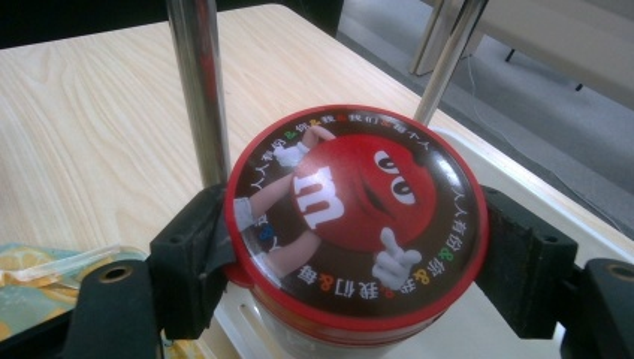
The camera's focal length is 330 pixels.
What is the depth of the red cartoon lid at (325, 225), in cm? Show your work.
Real span ~ 6.2 cm
Endpoints: (228, 225), (486, 225)
Apparent span = 486 - 228 = 258 px
Distance = focal length * real span / apparent span = 330 * 6.2 / 258 = 7.9 cm
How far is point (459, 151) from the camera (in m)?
0.251
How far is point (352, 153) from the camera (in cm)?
8.5
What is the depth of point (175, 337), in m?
0.071
